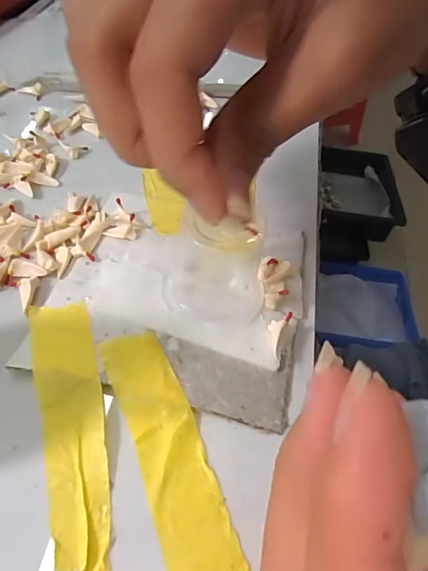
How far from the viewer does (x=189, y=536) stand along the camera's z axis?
11.6 cm

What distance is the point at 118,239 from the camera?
17.4 centimetres

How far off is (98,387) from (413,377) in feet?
0.90

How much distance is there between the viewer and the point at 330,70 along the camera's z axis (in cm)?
10.6

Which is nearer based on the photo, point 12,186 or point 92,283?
point 92,283

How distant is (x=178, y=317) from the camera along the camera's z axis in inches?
5.97

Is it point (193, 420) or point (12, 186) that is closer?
point (193, 420)

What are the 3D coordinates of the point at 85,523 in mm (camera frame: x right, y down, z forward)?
(-34, 63, 115)

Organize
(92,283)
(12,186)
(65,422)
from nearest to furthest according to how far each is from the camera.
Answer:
(65,422)
(92,283)
(12,186)

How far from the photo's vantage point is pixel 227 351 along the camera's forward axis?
14.7 cm

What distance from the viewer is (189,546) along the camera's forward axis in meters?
0.12

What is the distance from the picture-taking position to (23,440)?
126 millimetres

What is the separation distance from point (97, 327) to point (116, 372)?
0.02 meters

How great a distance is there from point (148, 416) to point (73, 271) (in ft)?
0.22

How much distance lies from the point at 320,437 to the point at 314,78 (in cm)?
8.5

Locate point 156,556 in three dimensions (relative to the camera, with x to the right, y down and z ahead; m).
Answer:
(-0.015, 0.070, 0.113)

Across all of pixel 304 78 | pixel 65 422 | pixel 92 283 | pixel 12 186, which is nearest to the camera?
pixel 304 78

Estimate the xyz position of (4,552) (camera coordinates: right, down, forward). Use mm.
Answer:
(-54, 68, 109)

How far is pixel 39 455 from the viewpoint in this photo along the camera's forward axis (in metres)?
0.12

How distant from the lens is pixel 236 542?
117 millimetres

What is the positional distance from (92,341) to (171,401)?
3.4 centimetres

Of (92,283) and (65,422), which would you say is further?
(92,283)

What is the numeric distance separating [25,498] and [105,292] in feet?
0.23
